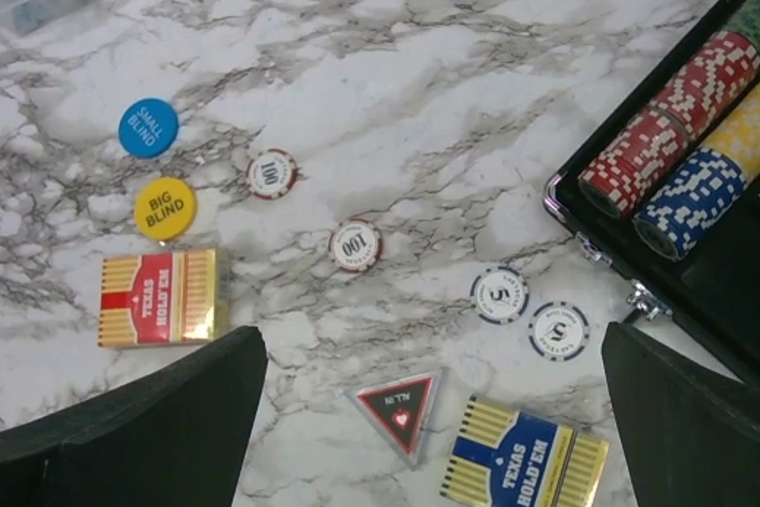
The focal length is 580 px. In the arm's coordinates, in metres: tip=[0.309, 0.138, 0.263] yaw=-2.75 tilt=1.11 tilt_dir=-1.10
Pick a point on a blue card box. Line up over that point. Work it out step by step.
Blue card box: at (526, 469)
Where the gripper would land: (507, 374)
Error right in the image ≈ 0.011 m
Error up in the image ≈ -0.059 m
Image right, in the arm's axes = (cos(yaw), sin(yaw)) = (cos(-2.75), sin(-2.75)) = (-0.924, -0.382)
Image up, in the arm's axes = (-sin(yaw), cos(yaw)) = (0.382, -0.924)
Move = error right · image right + error up · image up = 0.011 · (-0.924, -0.382) + (-0.059) · (0.382, -0.924) = (-0.033, 0.050) m
New position = tip + move = (0.309, 0.138) + (-0.033, 0.050) = (0.276, 0.188) m
Length of the move = √((-0.033)² + 0.050²) = 0.060 m
Lined up already (within 0.02 m)? 0.060 ≥ 0.02, so no
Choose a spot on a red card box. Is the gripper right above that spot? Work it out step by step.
Red card box: at (160, 298)
Where the gripper would land: (507, 374)
Error right in the image ≈ -0.245 m
Error up in the image ≈ 0.056 m
Image right, in the arm's axes = (cos(yaw), sin(yaw)) = (cos(-2.75), sin(-2.75)) = (-0.924, -0.382)
Image up, in the arm's axes = (-sin(yaw), cos(yaw)) = (0.382, -0.924)
Move = error right · image right + error up · image up = -0.245 · (-0.924, -0.382) + 0.056 · (0.382, -0.924) = (0.248, 0.042) m
New position = tip + move = (0.309, 0.138) + (0.248, 0.042) = (0.557, 0.180) m
Length of the move = √(0.248² + 0.042²) = 0.252 m
Lined up (within 0.02 m)? 0.252 ≥ 0.02, so no
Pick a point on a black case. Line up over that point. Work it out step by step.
Black case: at (753, 298)
Where the gripper would land: (507, 374)
Error right in the image ≈ 0.158 m
Error up in the image ≈ 0.044 m
Image right, in the arm's axes = (cos(yaw), sin(yaw)) = (cos(-2.75), sin(-2.75)) = (-0.924, -0.382)
Image up, in the arm's axes = (-sin(yaw), cos(yaw)) = (0.382, -0.924)
Move = error right · image right + error up · image up = 0.158 · (-0.924, -0.382) + 0.044 · (0.382, -0.924) = (-0.129, -0.101) m
New position = tip + move = (0.309, 0.138) + (-0.129, -0.101) = (0.180, 0.037) m
Length of the move = √((-0.129)² + (-0.101)²) = 0.164 m
Lined up already (within 0.02 m)? 0.164 ≥ 0.02, so no
